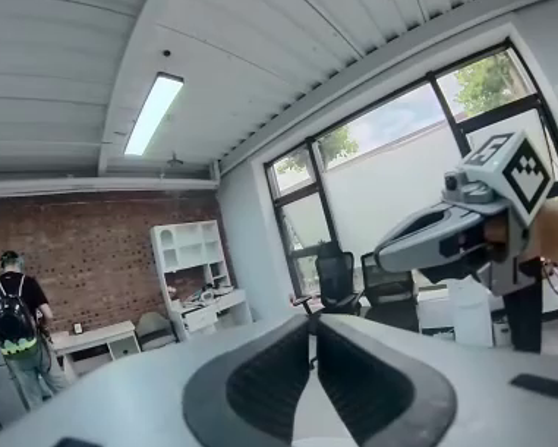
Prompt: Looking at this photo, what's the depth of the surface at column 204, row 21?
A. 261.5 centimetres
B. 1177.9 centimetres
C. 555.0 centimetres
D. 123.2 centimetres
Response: D

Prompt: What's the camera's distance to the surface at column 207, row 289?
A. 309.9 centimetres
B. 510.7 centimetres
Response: A

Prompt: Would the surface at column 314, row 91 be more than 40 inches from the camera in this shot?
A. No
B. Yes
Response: B

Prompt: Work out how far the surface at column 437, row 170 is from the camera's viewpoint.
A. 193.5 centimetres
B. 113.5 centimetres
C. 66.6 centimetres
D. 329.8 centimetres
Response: A

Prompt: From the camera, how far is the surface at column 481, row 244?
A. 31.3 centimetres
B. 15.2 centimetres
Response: B

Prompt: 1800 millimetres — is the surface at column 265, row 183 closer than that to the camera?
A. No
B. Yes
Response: A

